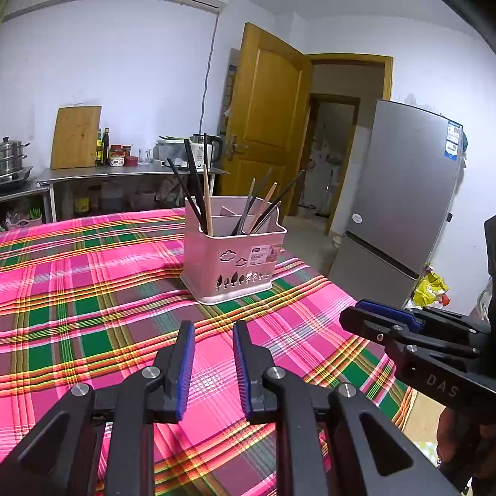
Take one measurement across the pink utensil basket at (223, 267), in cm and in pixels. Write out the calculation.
True size ≈ 17.9 cm
Edge pixels: (231, 299), (236, 196)
Size in pixels = sqrt((236 - 231)^2 + (299 - 196)^2) = 103 px
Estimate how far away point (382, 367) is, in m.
0.268
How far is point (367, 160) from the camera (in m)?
0.910
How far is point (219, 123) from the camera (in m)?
1.743
